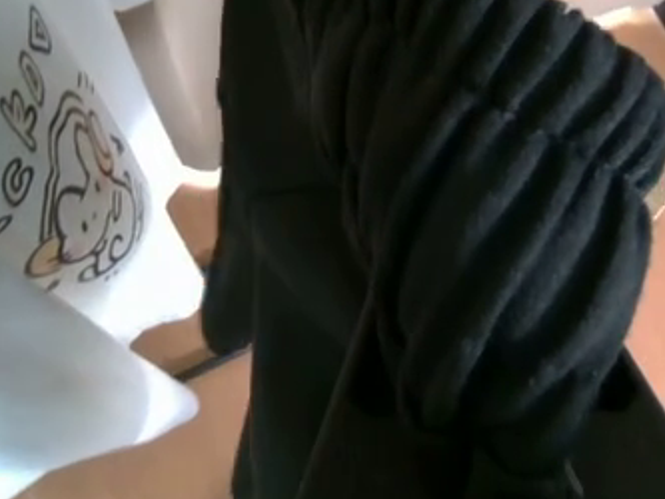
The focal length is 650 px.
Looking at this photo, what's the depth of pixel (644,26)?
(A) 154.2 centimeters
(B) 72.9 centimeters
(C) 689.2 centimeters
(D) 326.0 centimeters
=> (A)
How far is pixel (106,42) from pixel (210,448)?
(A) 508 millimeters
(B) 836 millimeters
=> (B)
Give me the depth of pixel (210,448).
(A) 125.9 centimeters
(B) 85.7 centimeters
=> (A)
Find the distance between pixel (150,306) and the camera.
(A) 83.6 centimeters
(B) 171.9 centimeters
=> (A)
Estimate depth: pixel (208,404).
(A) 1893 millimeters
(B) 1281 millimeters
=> (B)
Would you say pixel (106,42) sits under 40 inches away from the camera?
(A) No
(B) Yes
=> (B)
